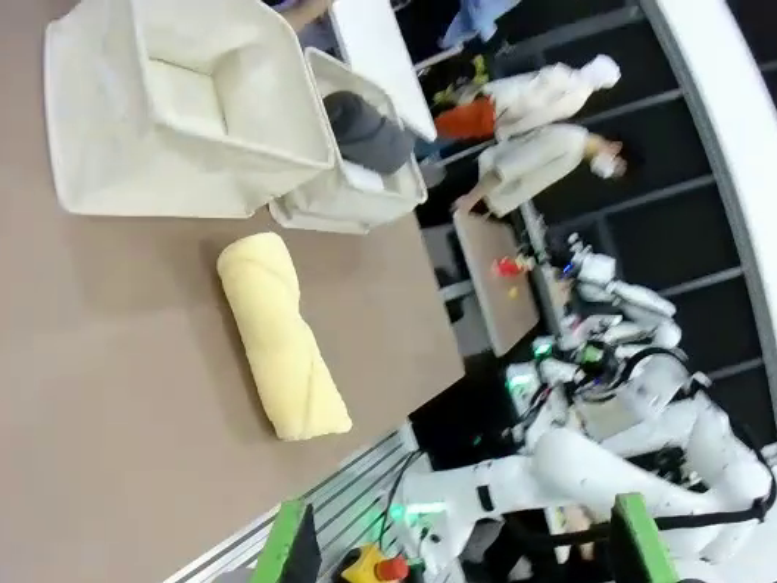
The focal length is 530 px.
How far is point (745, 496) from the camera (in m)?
0.801
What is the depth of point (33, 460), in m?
0.274
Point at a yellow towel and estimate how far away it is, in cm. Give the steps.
Pixel: (283, 355)
Edges: (242, 238), (315, 436)
Size in the image = sqrt((315 - 242)^2 + (436 - 238)^2) = 211 px
True size: about 21.0 cm
Distance = focal length * true size / size in the image = 530 * 21.0 / 211 = 52.7 cm
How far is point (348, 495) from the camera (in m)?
0.882
